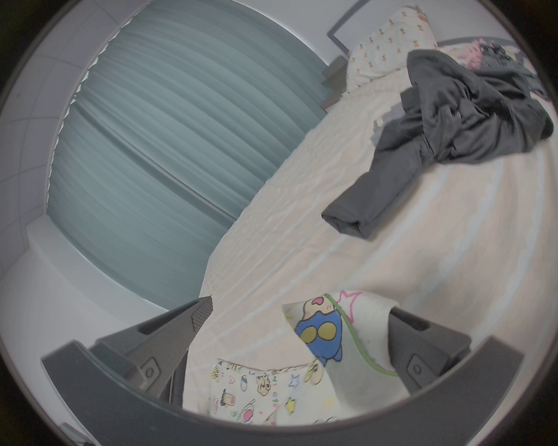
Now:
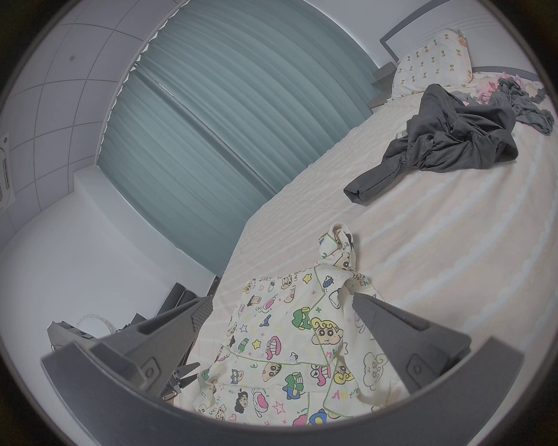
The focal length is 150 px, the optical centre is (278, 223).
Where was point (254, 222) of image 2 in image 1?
[214, 260]
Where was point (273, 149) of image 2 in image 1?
[223, 169]
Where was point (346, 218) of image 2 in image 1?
[340, 266]
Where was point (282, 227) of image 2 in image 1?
[243, 274]
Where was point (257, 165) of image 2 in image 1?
[208, 191]
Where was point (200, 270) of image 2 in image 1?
hidden
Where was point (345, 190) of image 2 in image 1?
[326, 215]
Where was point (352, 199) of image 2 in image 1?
[340, 229]
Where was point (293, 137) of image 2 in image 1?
[244, 152]
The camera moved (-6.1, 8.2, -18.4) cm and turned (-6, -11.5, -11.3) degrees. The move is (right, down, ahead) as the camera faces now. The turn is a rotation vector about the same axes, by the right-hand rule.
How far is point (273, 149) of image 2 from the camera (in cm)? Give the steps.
In image 1: (223, 169)
Lens distortion: small
With the camera's turn undone = (223, 169) rotated by (6, 11.5, 11.3) degrees = (266, 146)
Shift in x = 266 − 273 = -7 px, too small to triangulate
Estimated depth ≈ 132.6 cm
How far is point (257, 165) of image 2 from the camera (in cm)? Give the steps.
In image 1: (208, 191)
Lens distortion: small
With the camera's turn undone = (208, 191) rotated by (6, 11.5, 11.3) degrees = (249, 167)
Shift in x = 249 − 257 = -8 px, too small to triangulate
Estimated depth ≈ 141.1 cm
